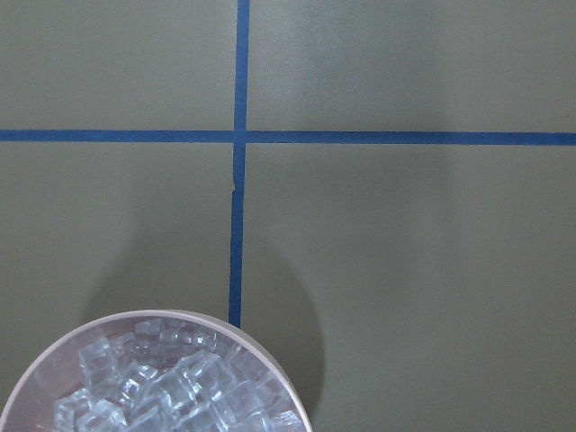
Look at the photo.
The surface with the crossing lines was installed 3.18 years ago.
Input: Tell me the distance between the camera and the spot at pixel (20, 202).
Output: 0.357 meters
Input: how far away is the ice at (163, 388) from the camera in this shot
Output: 0.283 meters
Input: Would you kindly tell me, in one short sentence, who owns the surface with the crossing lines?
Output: Sorry, I can't tell from the photo who owns it.
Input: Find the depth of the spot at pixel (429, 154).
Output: 0.336 meters
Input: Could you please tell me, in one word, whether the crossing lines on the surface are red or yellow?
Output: Blue
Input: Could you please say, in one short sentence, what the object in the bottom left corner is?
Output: It is a round, pale bowl-like container holding clear, chunky pieces.
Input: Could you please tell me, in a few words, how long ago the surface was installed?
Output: 3.18 years ago
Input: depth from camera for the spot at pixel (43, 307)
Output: 0.354 meters
